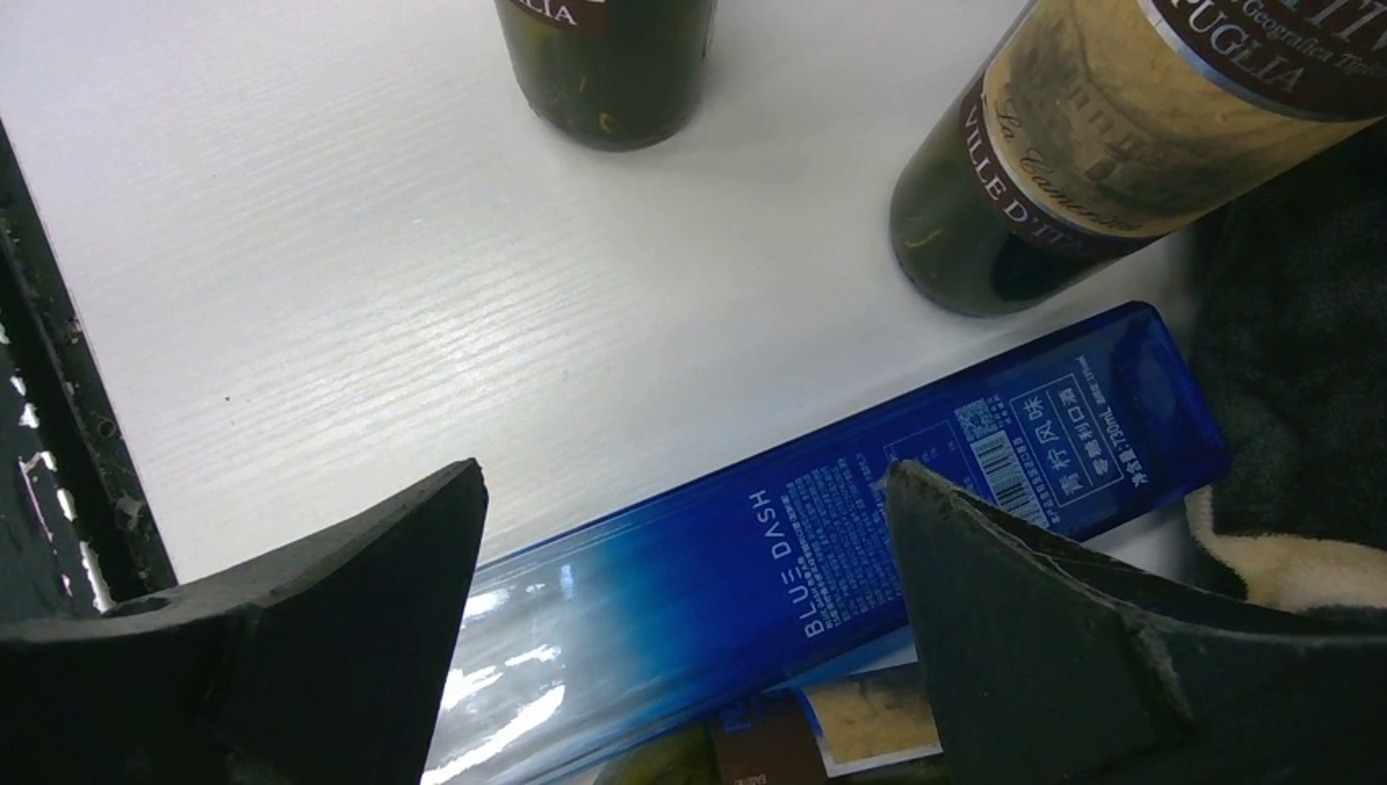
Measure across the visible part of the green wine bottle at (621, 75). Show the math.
Physical size ≈ 6.6 cm
Endpoints: (516, 75), (702, 75)
Size in pixels = 702 − 516 = 186 px
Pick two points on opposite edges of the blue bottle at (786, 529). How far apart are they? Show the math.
Physical size ≈ 5.8 cm
Endpoints: (755, 457), (842, 653)
Size in pixels = √((842 − 755)² + (653 − 457)²) = 214 px
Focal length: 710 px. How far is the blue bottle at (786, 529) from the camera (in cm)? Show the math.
Distance from the camera = focal length × physical size / size in pixels = 710 × 5.8 / 214 = 19.2 cm
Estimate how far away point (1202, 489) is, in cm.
22.5
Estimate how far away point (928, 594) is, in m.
0.123
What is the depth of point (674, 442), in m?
0.257
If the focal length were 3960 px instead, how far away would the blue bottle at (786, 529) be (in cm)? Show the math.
Distance from the camera = focal length × physical size / size in pixels = 3960 × 5.8 / 214 = 107.3 cm
